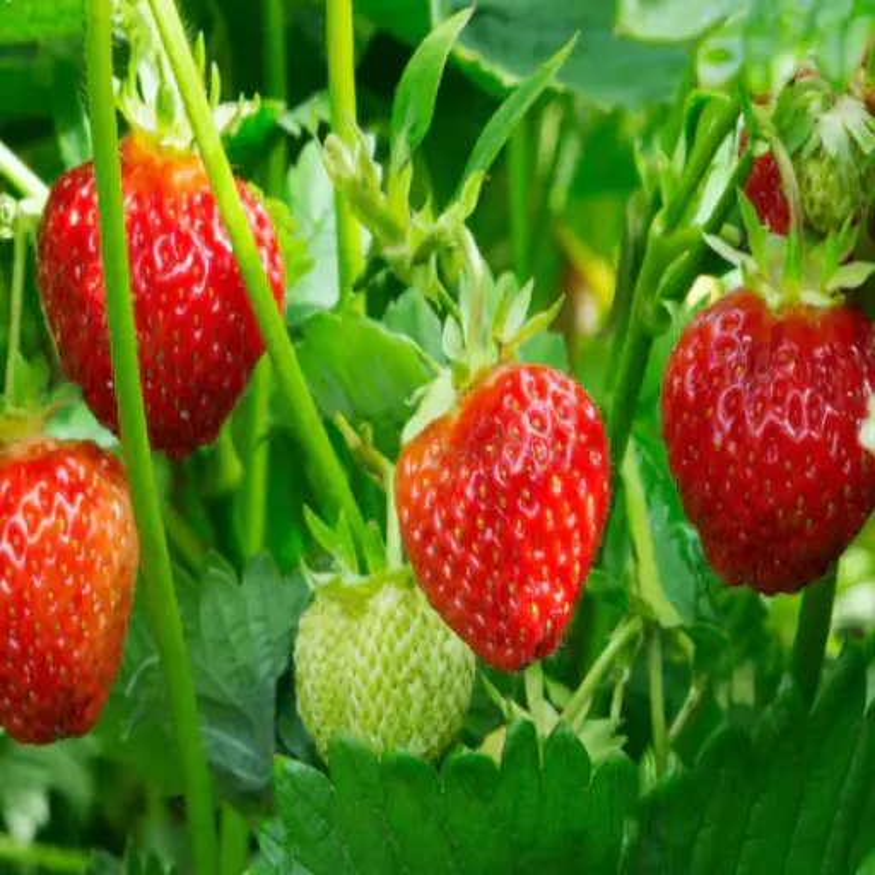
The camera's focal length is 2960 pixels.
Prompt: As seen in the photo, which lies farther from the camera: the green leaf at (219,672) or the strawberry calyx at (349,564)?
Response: The green leaf.

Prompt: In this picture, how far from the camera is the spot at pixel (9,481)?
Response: Around 37.3 centimetres.

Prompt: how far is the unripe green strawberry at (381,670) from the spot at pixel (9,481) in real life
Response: Around 5.4 centimetres.

